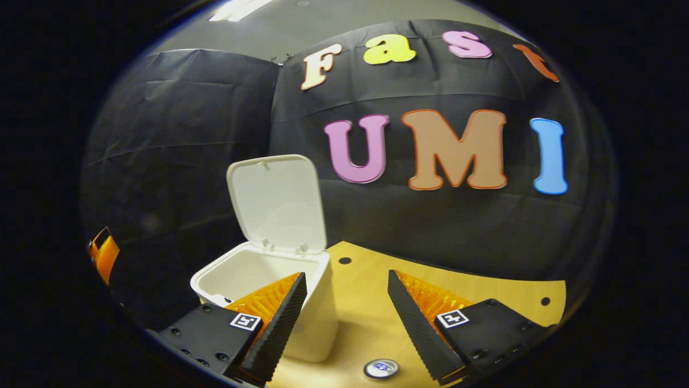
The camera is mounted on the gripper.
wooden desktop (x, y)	(x=377, y=306)
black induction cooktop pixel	Not in the image
